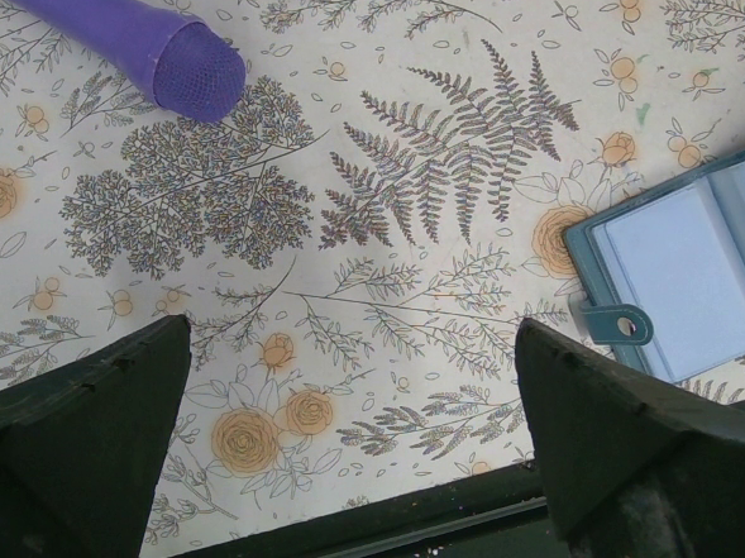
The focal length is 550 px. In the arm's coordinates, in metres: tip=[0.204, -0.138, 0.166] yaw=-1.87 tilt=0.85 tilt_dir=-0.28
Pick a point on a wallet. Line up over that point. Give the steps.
Wallet: at (735, 260)
Where the gripper would land: (359, 288)
Gap right in the picture ≈ 0.200 m
Gap up in the picture ≈ 0.017 m
Picture right, in the arm's axes = (cos(yaw), sin(yaw)) = (cos(-1.87), sin(-1.87)) = (-0.295, -0.956)
Picture up, in the arm's axes = (-sin(yaw), cos(yaw)) = (0.956, -0.295)
Move = gap right · picture right + gap up · picture up = 0.200 · (-0.295, -0.956) + 0.017 · (0.956, -0.295) = (-0.043, -0.196) m
Target = tip + move = (0.204, -0.138) + (-0.043, -0.196) = (0.161, -0.334) m
Distance to move = √((-0.043)² + (-0.196)²) = 0.201 m
Lined up already (within 0.02 m)? 0.201 ≥ 0.02, so no
